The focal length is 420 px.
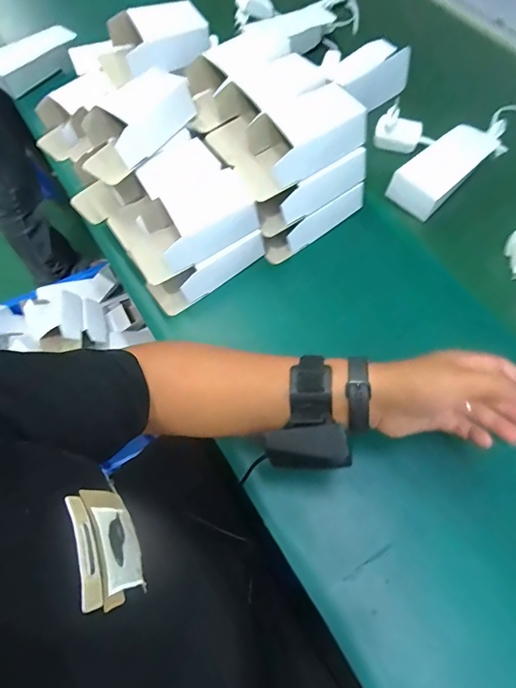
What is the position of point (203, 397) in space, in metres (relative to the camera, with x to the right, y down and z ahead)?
(-0.049, 0.048, 0.379)

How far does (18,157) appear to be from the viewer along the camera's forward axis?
3.146 feet

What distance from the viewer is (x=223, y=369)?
38.5cm

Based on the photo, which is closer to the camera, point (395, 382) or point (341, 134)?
point (395, 382)

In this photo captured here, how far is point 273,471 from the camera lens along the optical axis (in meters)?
0.426

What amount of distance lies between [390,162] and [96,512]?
1.929 feet

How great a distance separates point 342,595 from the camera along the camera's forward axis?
0.381 meters

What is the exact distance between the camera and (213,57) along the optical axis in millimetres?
506

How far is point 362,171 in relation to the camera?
0.500 m

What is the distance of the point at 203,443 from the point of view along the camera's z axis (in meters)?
0.500

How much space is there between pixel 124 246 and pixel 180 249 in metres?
0.088

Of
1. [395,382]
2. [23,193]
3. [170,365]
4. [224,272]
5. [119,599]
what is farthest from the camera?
[23,193]

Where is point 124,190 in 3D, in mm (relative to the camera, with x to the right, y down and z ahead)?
(-162, -186, 509)

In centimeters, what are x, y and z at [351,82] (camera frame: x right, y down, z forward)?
(13.2, -36.9, 59.0)

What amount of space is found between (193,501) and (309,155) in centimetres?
41.6

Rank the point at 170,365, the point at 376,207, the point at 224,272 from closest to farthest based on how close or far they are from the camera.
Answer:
the point at 170,365, the point at 224,272, the point at 376,207

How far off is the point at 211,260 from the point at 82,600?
1.180 feet

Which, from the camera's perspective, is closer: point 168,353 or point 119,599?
point 119,599

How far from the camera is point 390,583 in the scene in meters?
0.382

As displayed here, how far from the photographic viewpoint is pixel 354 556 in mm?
395

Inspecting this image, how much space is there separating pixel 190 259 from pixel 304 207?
0.149m

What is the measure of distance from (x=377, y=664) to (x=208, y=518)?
0.741 ft
